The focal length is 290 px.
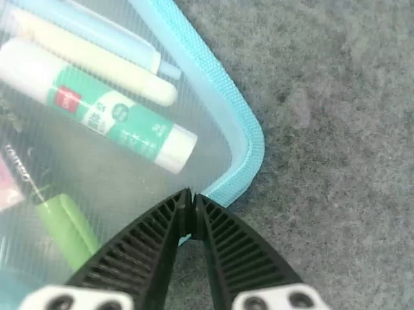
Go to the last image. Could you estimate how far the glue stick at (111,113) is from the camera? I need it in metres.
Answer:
Around 0.128 metres
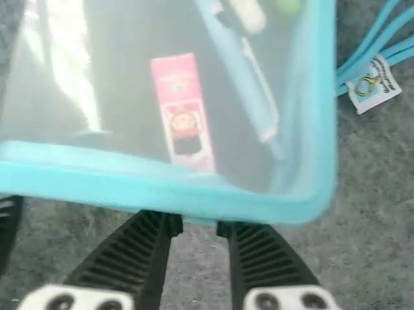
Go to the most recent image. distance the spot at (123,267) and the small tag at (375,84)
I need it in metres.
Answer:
Around 0.190 metres
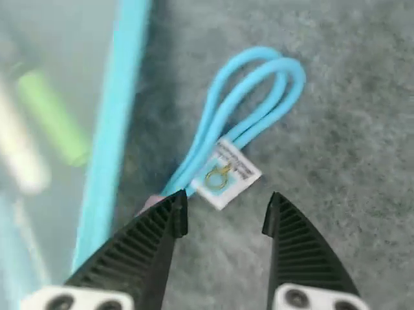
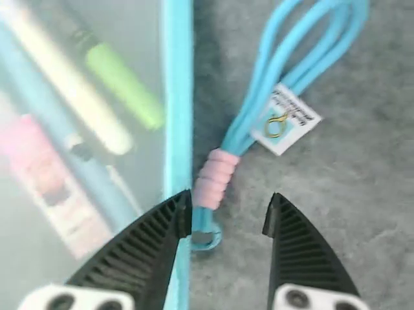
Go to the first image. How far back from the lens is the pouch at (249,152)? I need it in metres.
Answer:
Around 0.136 metres
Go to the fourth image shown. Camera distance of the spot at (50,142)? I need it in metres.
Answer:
Around 0.169 metres
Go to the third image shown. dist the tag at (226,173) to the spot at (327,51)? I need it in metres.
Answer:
Around 0.095 metres
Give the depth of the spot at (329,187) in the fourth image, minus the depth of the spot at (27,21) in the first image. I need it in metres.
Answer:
0.041 metres
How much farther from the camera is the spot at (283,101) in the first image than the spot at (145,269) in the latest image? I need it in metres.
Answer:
0.067 metres
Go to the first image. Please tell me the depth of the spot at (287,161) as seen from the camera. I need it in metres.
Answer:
Around 0.150 metres
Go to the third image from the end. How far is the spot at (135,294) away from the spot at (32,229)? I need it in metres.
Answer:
Around 0.182 metres
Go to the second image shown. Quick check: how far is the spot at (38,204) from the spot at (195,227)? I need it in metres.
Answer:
Around 0.115 metres
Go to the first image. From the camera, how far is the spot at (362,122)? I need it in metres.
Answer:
Around 0.160 metres
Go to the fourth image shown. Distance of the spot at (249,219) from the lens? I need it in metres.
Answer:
Around 0.172 metres
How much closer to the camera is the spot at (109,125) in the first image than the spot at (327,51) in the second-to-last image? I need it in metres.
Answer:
0.046 metres
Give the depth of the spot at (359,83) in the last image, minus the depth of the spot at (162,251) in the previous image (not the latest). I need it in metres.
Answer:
0.056 metres
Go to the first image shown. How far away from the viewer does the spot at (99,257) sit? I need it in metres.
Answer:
Around 0.087 metres
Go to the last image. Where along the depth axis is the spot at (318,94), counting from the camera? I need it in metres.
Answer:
Around 0.158 metres
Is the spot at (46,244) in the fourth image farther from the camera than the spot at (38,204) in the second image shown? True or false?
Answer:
False
